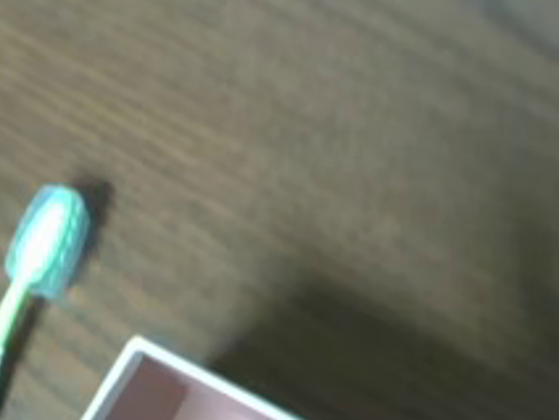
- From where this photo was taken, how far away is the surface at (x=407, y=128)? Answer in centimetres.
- 32.0cm.
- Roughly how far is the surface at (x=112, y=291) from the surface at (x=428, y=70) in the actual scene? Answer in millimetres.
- 144mm.
